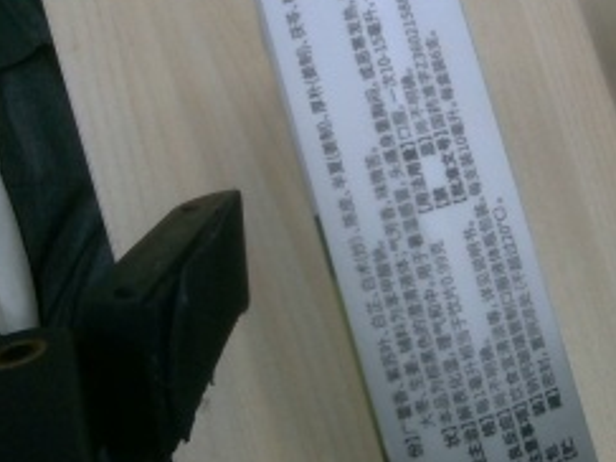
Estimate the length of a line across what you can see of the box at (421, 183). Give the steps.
Physical size ≈ 2.7 cm
Edge pixels: (314, 214), (509, 158)
Apparent size = √((509 − 314)² + (214 − 158)²) = 203 px
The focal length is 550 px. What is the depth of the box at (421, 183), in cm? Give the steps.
Distance from the camera = focal length × physical size / apparent size = 550 × 2.7 / 203 = 7.3 cm
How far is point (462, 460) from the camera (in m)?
0.070
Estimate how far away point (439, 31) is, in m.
0.073
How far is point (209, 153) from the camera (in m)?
0.164
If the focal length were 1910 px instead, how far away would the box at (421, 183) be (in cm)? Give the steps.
Distance from the camera = focal length × physical size / apparent size = 1910 × 2.7 / 203 = 25.4 cm
